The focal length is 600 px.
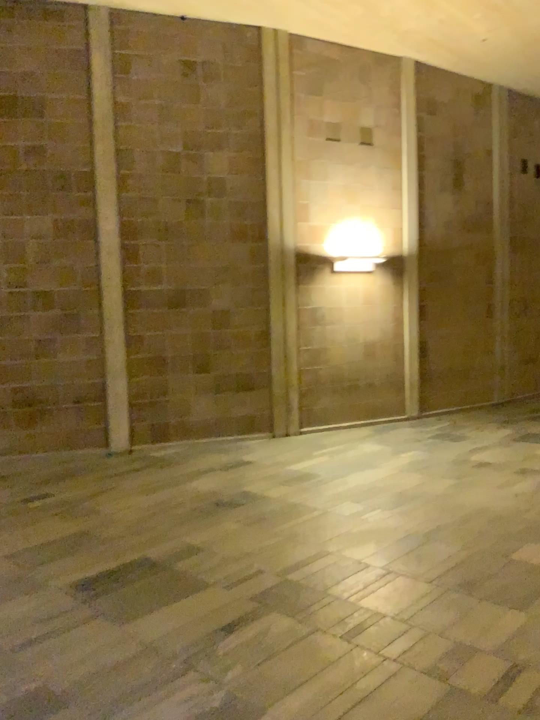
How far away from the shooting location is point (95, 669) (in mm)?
2496

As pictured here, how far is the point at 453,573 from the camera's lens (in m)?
3.29

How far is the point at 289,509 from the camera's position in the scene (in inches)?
175

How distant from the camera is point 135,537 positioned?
13.1ft

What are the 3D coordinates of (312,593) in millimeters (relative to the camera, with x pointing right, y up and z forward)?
(225, -1253, 3117)

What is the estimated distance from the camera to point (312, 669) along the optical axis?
2.45 metres

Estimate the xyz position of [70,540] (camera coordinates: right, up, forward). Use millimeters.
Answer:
(-1304, -1234, 3943)

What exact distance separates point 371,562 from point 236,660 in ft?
3.91

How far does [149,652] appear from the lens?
8.55 feet

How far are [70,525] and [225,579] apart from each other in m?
1.45

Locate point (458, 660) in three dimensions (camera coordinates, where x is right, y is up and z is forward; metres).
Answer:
(0.78, -1.28, 2.48)

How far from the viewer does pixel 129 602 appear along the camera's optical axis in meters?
3.08

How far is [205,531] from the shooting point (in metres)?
4.05

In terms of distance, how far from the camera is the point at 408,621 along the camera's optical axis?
9.19 feet
